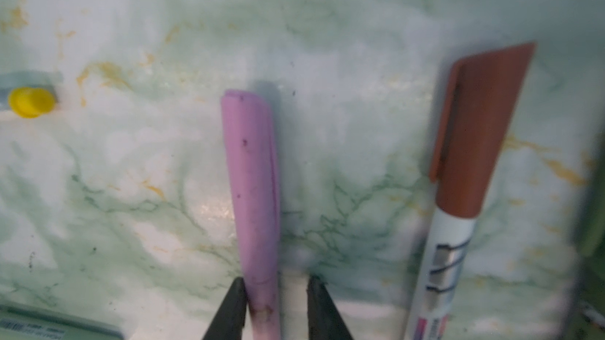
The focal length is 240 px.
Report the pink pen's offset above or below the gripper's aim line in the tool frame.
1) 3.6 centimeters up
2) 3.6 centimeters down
1)
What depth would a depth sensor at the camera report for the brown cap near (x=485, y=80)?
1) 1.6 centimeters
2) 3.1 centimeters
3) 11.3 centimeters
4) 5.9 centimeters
4)
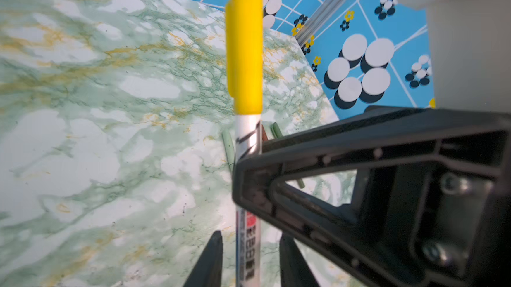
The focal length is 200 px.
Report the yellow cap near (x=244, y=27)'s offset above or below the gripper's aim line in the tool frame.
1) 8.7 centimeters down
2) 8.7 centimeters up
2)
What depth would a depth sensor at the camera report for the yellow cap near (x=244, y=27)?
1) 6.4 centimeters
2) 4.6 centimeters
1)
